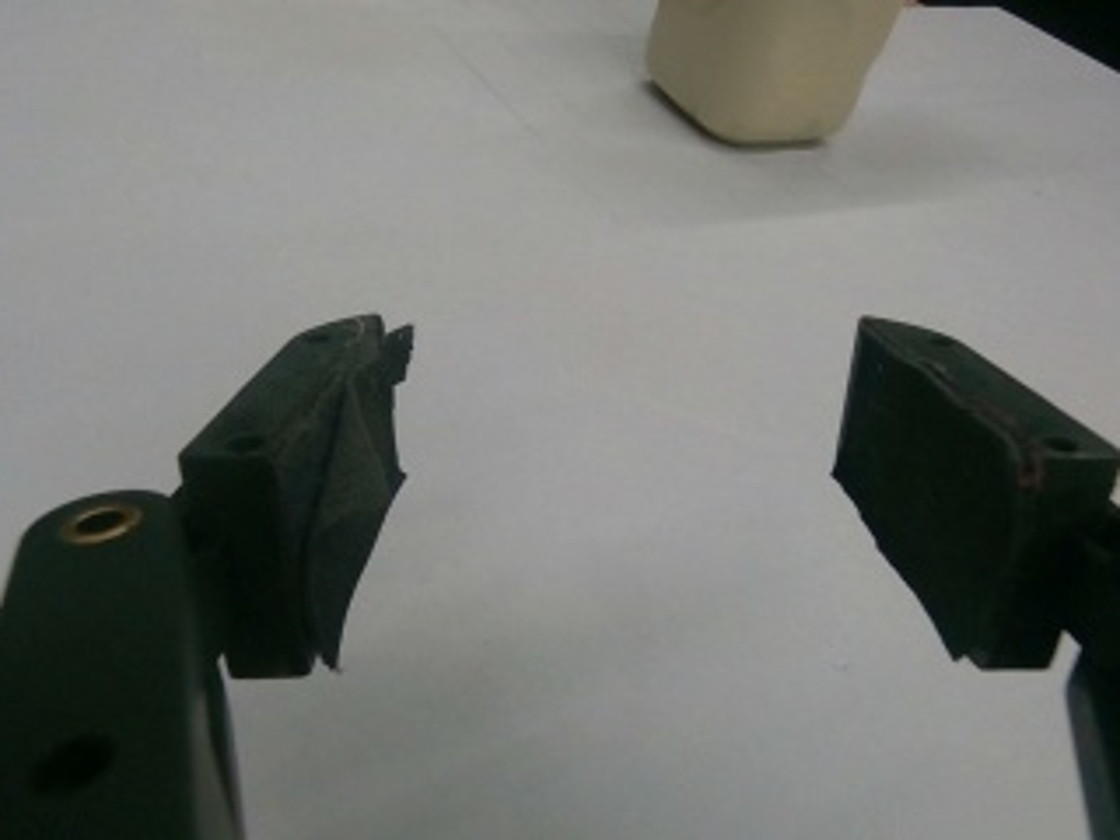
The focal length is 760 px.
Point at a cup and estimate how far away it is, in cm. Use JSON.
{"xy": [768, 64], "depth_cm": 30.2}
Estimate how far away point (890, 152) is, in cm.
36.9
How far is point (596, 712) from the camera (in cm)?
14.2
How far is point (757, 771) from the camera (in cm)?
14.1
